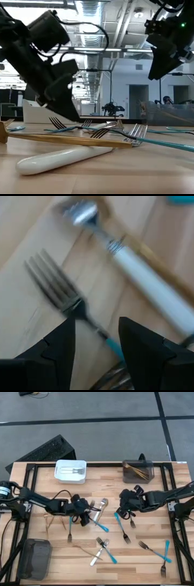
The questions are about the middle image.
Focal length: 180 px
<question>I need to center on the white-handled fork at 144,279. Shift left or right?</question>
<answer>Pretty sure it's right.</answer>
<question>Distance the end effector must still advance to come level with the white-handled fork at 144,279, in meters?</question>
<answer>Approx. 0.029 meters.</answer>
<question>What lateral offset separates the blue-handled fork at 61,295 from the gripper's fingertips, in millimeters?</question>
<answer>Probably 26 millimeters to the left.</answer>
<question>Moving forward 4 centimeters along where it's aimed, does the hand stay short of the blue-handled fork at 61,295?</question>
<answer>No.</answer>
